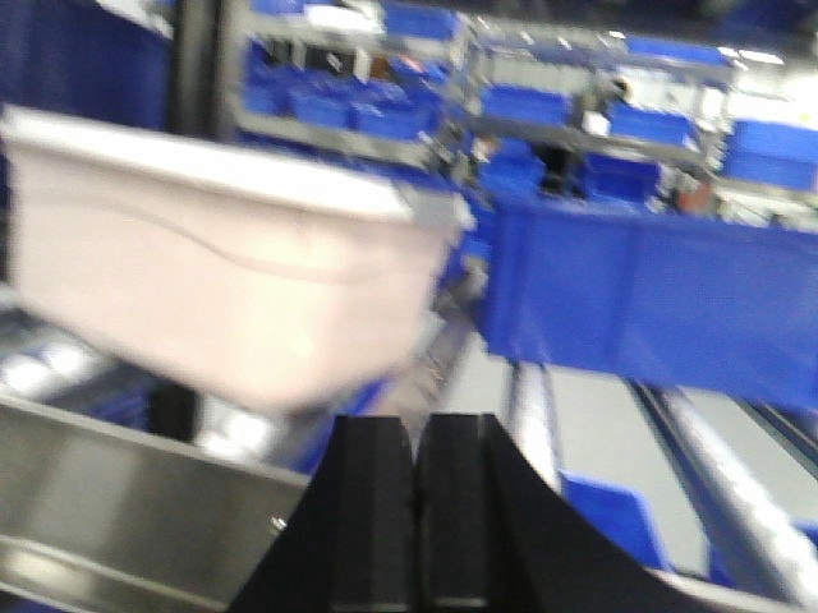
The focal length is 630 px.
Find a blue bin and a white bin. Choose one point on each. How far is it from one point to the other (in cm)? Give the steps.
Blue bin: at (652, 299), depth ≈ 62.0 cm
White bin: at (217, 261), depth ≈ 35.9 cm
Difference in the image plane ≈ 34.8 cm
Depth difference = 62.0 − 35.9 = 26.1 cm
Straight-line distance = √(difference in the image plane² + depth difference²) = √(34.8² + 26.1²) = 43.5 cm
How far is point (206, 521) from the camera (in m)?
0.28
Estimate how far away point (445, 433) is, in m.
0.11
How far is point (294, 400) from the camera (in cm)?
37.8
